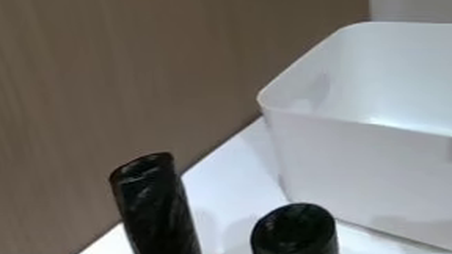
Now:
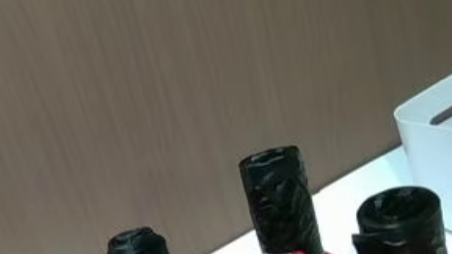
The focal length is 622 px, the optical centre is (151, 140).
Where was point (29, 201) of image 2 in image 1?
out of view
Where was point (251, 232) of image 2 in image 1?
[116, 227]
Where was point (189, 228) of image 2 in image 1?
[49, 229]
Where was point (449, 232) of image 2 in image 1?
hidden
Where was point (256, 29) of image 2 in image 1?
[109, 10]
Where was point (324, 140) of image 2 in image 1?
[183, 122]
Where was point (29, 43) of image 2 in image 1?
out of view
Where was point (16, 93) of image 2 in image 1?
out of view
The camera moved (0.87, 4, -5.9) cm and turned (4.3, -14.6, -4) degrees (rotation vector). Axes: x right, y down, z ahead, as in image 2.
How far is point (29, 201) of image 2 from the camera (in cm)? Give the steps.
Match in image 1: out of view, so can't triangulate
Estimated depth ≈ 57.6 cm
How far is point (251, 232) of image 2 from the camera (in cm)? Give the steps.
Match in image 1: (116, 227)
Lens distortion: small
Without the rotation = (116, 227) rotated by (-4.3, 14.6, 4) degrees = (269, 280)
Parallax in y = 280 − 232 = 48 px
Pixels from centre = 280 − 140 = 140 px
Depth = (focal length × move down − pixels from centre × move ahead) / parallax = (622 × 4 − 140 × (-5.9)) / 48 = (2488 − (-826)) / 48 = 3314 / 48 = 69.0 cm
